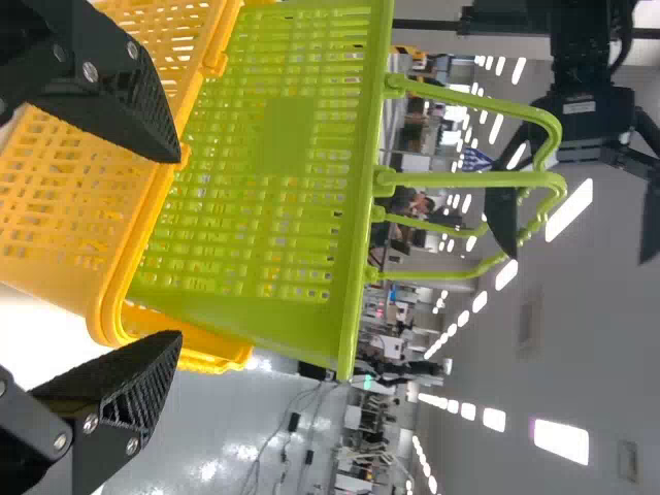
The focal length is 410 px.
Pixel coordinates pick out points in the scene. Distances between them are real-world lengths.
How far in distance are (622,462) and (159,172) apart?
369.5 centimetres

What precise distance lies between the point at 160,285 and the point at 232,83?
0.19 metres

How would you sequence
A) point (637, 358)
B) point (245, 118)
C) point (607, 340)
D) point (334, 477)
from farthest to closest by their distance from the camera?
point (334, 477) > point (607, 340) > point (637, 358) > point (245, 118)

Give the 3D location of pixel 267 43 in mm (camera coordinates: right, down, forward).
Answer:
(-62, -188, 377)

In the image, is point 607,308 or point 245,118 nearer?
point 245,118

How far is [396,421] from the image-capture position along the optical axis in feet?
25.50

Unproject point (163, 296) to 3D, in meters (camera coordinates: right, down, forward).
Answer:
(-0.132, 0.040, 0.313)

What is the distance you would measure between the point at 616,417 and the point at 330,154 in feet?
11.96

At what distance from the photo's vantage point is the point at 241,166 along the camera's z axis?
0.34m

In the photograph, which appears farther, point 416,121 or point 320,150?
point 416,121

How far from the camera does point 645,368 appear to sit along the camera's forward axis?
107.74 inches

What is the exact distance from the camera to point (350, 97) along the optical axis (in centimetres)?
33.4

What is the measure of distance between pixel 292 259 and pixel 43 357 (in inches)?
13.01

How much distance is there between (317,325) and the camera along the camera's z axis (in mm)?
276

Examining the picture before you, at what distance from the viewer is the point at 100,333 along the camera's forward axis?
24.1 centimetres

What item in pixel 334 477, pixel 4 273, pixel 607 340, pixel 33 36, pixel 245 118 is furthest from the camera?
pixel 334 477

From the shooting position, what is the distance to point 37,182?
0.30m

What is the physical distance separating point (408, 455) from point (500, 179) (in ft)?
27.82

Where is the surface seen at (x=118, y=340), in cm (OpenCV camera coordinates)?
(-13.2, 5.8, 24.6)

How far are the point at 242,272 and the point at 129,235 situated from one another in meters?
0.08

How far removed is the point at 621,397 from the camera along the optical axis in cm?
295.5

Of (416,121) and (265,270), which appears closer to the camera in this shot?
(265,270)

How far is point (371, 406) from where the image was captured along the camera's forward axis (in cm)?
766.5
